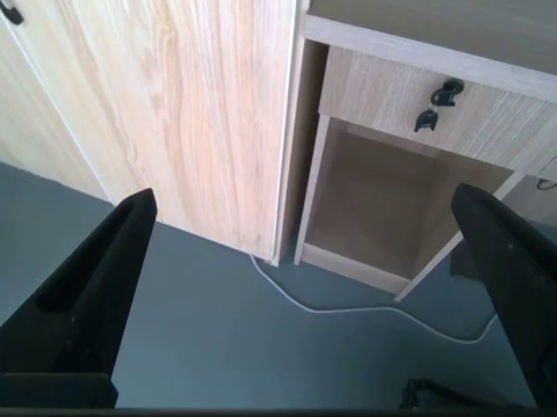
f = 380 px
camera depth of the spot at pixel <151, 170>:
0.744 m
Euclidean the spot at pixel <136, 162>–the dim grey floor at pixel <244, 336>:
0.468 m
